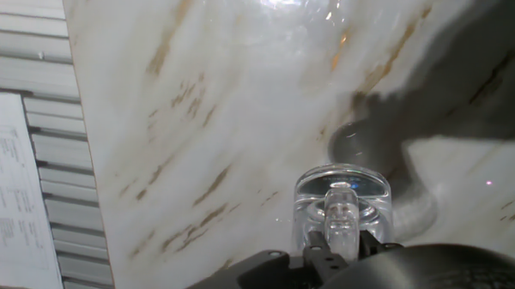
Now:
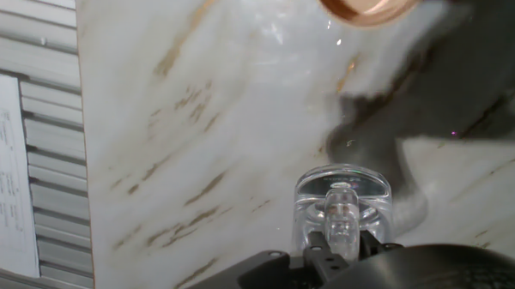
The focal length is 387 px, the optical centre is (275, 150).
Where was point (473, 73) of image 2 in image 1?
[476, 30]
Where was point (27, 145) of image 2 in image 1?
[38, 160]
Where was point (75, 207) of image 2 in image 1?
[89, 218]
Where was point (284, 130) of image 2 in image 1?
[283, 116]
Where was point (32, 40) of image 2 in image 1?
[30, 56]
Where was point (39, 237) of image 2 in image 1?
[60, 252]
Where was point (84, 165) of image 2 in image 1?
[92, 174]
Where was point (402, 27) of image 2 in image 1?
out of view
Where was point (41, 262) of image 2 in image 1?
[64, 278]
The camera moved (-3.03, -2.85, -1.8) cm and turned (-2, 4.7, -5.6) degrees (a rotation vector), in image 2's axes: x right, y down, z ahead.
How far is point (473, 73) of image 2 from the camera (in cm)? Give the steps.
Same point in image 1: (476, 30)
Lens distortion: small
Without the rotation = (476, 30) rotated by (2, -4.7, 5.6) degrees = (450, 38)
Parallax in y = 38 - 73 = -35 px
Pixels from centre = 38 - 150 = -112 px
Depth = (focal length · move down - pixels from centre · move ahead) / parallax = (387 · (-2.85) - (-112) · (-1.8)) / (-35) = (-1102.95 - 201.6) / (-35) = -1304.55 / (-35) = 37.3 cm
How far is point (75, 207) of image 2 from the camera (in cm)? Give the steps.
Same point in image 1: (89, 218)
Lens distortion: small
Without the rotation = (89, 218) rotated by (2, -4.7, 5.6) degrees = (44, 186)
Parallax in x = 44 - 75 = -31 px
Pixels from centre = 44 - 275 = -231 px
Depth = (focal length · move right - pixels from centre · move ahead) / parallax = (387 · (-3.03) - (-231) · (-1.8)) / (-31) = (-1172.61 - 415.8) / (-31) = -1588.41 / (-31) = 51.2 cm
